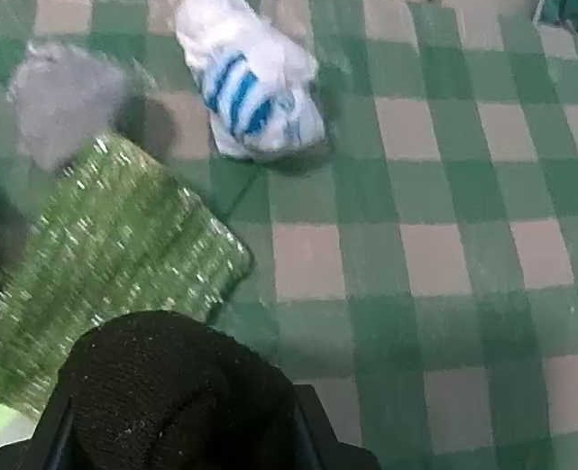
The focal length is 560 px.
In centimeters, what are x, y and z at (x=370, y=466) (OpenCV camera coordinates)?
(1.5, 3.8, 8.7)

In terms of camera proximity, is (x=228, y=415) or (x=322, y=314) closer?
(x=228, y=415)

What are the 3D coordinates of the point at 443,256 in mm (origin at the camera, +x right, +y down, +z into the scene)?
(72, 9, 253)

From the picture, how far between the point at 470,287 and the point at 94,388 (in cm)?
19.4

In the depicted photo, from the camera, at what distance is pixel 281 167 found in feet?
0.843

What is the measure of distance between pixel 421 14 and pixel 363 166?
0.106m

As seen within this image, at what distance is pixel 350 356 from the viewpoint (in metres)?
0.225

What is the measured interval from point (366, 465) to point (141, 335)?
50mm

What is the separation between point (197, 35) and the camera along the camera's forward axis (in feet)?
0.783

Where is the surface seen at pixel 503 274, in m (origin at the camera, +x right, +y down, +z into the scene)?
(0.103, 0.018, 0.252)

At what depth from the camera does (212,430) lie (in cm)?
9.7

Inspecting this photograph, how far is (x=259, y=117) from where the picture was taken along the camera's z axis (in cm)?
21.5

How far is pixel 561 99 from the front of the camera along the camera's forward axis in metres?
0.300

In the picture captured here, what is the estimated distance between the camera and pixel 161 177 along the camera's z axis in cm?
19.9

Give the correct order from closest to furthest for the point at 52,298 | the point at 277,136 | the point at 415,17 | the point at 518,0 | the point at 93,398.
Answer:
1. the point at 93,398
2. the point at 52,298
3. the point at 277,136
4. the point at 415,17
5. the point at 518,0

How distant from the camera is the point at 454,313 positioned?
241mm

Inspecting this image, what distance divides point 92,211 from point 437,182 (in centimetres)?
16.6

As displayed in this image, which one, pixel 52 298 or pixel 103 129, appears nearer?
pixel 52 298

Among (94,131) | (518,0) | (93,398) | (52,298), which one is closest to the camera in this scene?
(93,398)

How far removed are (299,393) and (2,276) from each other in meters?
0.150

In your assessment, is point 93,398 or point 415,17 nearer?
point 93,398

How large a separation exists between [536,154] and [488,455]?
0.523ft

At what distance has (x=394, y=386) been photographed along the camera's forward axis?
8.74 inches
